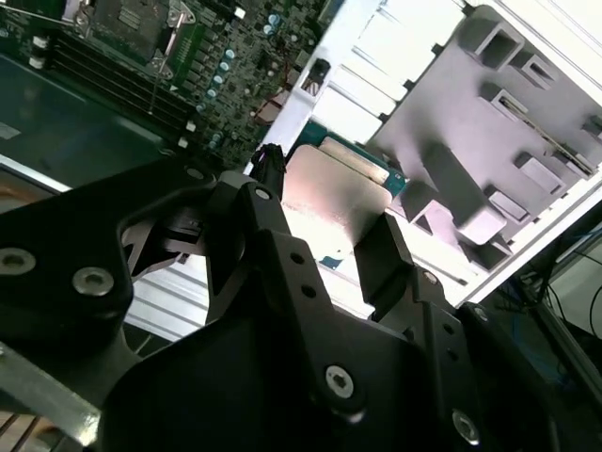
more distant: the point at <413, 323> or the point at <403, 92>:
The point at <403, 92>
sensor-to-point at <156, 298> distance:
21 in
depth reading for the point at <136, 39>:
13 in
the point at <477, 204> vs the point at <575, 321> closest:
The point at <477, 204>
